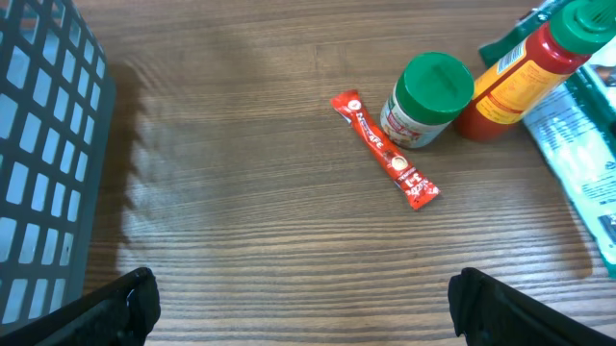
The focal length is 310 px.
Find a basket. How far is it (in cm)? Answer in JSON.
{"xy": [56, 82], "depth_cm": 24.1}
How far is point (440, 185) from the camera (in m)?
0.34
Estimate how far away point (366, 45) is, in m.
0.40
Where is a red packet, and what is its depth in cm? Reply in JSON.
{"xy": [420, 190], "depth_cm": 32.4}
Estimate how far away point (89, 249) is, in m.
0.31
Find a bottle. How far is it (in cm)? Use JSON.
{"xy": [554, 51], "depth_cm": 24.1}
